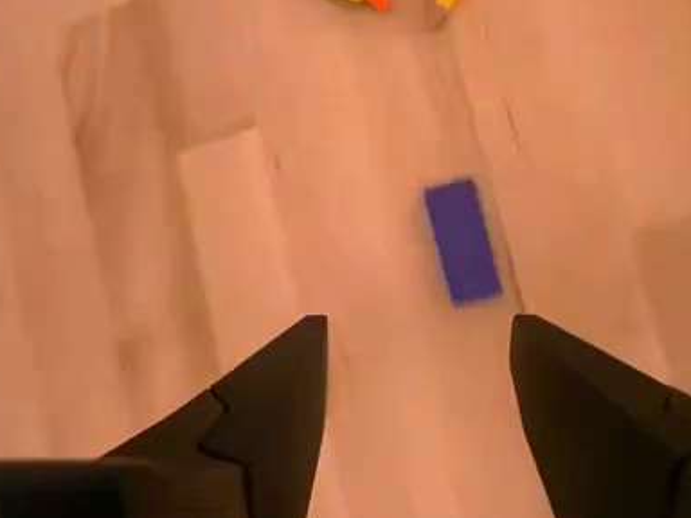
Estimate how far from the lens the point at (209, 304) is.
261 mm
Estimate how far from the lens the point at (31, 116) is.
283 mm
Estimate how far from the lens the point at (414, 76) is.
241 mm
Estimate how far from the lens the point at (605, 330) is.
224 mm
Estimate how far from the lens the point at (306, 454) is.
86 mm
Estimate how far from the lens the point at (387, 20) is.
243 mm
